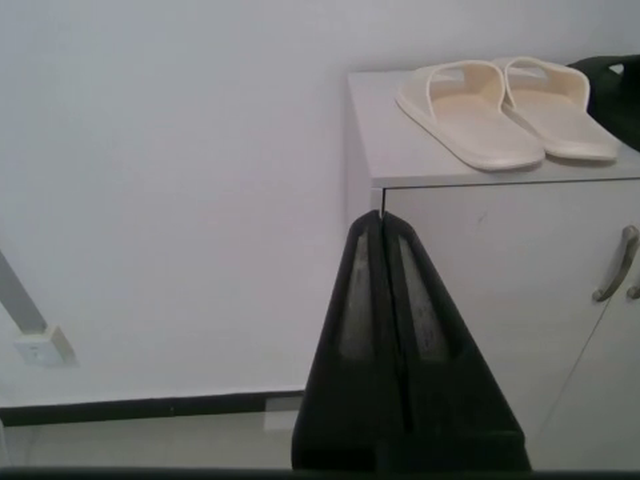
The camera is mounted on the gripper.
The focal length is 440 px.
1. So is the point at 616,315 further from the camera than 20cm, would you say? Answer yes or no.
Yes.
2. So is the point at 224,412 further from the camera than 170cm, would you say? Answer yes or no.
No.
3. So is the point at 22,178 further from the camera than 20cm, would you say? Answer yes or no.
Yes.
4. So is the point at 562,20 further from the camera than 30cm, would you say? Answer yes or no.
Yes.
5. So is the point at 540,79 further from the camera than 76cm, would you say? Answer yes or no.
No.
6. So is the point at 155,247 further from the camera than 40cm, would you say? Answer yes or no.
Yes.
